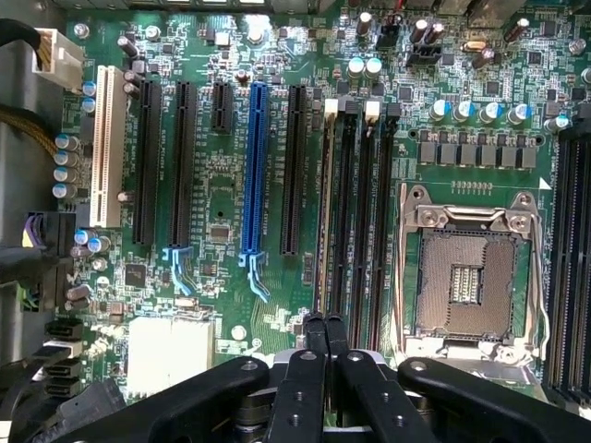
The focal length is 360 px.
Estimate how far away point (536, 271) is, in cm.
18.9
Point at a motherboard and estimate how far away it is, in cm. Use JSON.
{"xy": [347, 161], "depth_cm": 19.3}
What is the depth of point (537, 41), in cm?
19.0
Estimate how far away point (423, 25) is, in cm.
18.2
